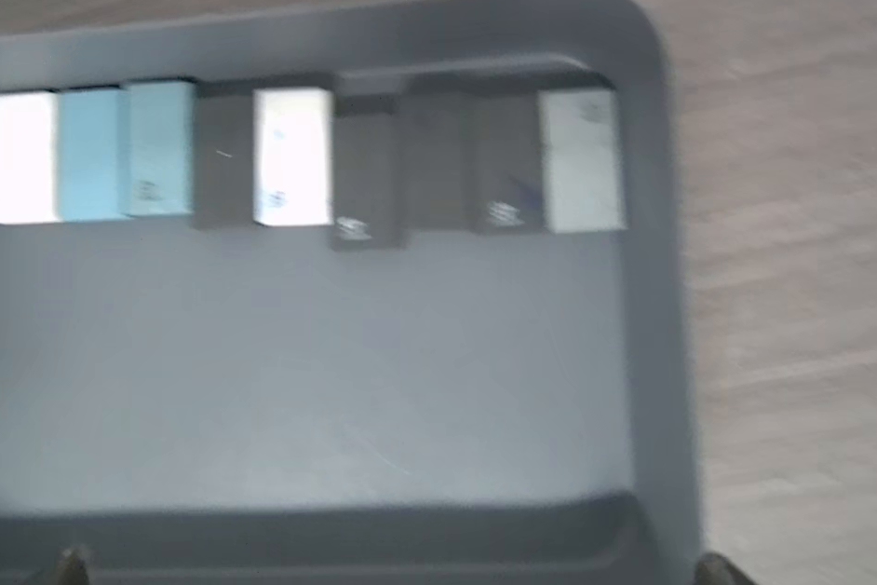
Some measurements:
From the camera's viewpoint, would 'go left of the dark eraser at pixel 507,118' be a good hint for finding the white eraser at pixel 23,115? -> Yes
For an observer opposite the camera and looking at it, does the blue eraser at pixel 86,107 appear to the right of the dark eraser at pixel 507,118? -> Yes
Suppose the picture is rotated 270 degrees counterclockwise. Is the blue eraser at pixel 86,107 then in the bottom or top half? -> Top
In a left-to-right scan of the image, is the white eraser at pixel 23,115 met after or before the midpoint? -> Before
